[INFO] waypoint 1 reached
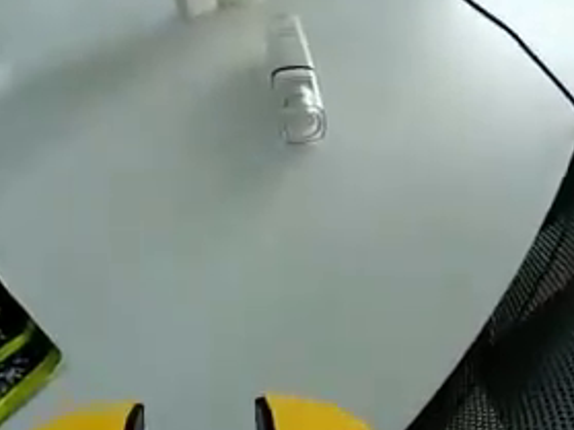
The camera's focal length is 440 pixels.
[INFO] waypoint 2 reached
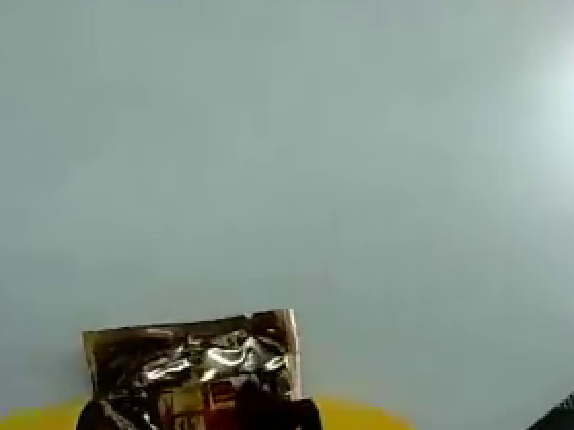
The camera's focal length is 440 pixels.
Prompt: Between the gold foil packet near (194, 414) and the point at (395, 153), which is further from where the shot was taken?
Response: It would be the point at (395, 153).

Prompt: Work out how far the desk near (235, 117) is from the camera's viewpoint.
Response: I'd say 16 cm.

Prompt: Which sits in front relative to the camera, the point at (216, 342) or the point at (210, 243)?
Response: It's the point at (216, 342).

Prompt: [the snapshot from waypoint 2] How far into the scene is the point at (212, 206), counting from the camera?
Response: I'd estimate 14 cm.

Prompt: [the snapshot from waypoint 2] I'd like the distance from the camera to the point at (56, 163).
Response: Depth: 13 cm.

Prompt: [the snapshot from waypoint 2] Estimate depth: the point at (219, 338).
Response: The depth is 12 cm.

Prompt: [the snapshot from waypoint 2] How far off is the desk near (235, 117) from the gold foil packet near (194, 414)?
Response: It's about 10 cm.

